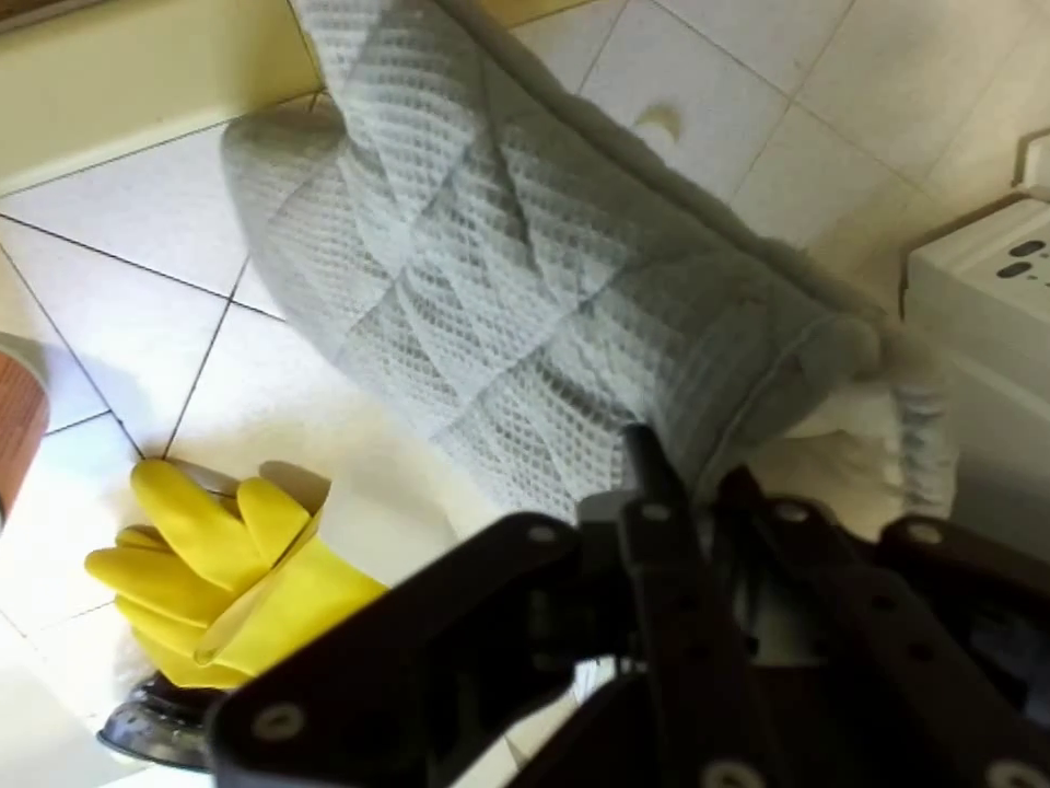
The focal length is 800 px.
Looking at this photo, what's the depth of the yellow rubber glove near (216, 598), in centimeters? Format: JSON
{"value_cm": 42}
